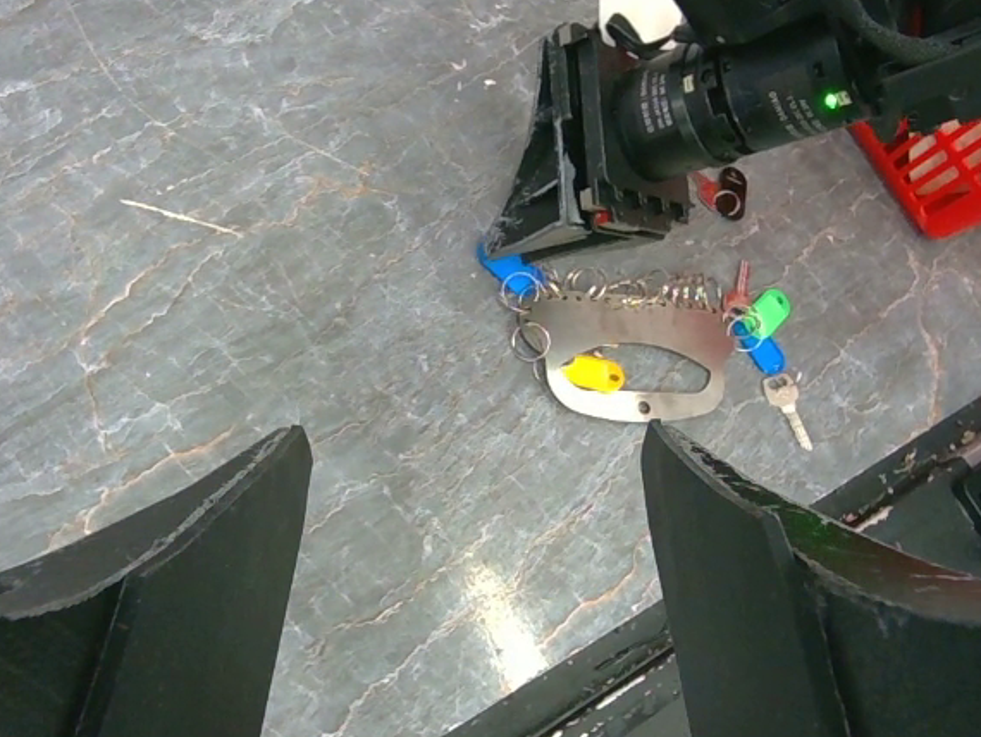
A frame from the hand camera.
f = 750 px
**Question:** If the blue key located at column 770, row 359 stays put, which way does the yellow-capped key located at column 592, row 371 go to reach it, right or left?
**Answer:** Right.

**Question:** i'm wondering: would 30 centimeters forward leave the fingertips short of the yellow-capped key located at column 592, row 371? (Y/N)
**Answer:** N.

